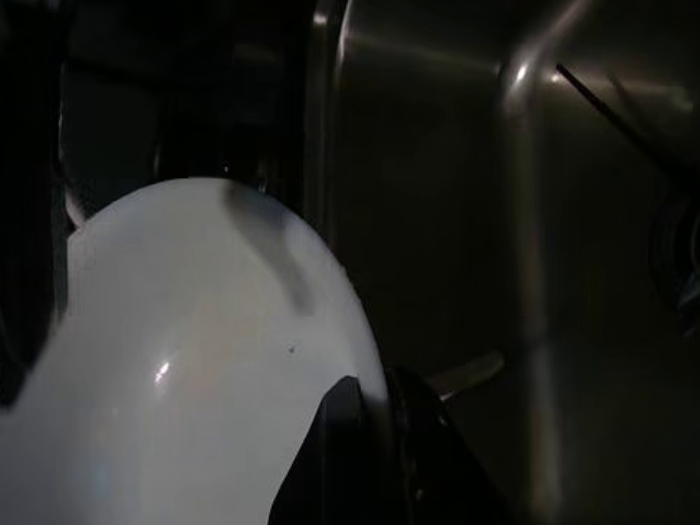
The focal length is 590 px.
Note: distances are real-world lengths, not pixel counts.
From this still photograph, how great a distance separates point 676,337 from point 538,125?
0.22m

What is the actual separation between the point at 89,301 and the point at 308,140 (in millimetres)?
372

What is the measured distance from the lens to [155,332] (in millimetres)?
163

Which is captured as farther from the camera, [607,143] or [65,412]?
[607,143]

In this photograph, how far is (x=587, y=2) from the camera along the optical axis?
0.46 m

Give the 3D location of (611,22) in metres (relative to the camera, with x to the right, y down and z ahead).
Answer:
(0.193, -0.177, 0.444)

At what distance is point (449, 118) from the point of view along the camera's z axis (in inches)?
20.20

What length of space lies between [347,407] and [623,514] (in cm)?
37.0

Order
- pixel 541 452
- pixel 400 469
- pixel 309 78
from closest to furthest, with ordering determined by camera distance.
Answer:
pixel 400 469 → pixel 541 452 → pixel 309 78

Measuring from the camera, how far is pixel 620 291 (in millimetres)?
412

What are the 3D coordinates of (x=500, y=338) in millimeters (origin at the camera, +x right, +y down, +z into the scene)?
(122, 62, 475)

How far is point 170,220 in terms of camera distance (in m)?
0.14

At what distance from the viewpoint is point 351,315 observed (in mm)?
96

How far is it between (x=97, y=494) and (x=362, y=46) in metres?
0.42

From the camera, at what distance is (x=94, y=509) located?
0.16m

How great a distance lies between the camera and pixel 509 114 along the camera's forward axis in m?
0.52

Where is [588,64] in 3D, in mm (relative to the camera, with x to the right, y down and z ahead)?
(185, -154, 465)

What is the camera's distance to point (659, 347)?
0.38m

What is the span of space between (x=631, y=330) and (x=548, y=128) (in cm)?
18.7

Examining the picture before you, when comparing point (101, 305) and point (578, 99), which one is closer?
point (101, 305)

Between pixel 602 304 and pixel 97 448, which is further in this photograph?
pixel 602 304

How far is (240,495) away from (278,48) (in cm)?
49.2

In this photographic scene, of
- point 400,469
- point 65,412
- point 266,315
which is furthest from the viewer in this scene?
point 65,412
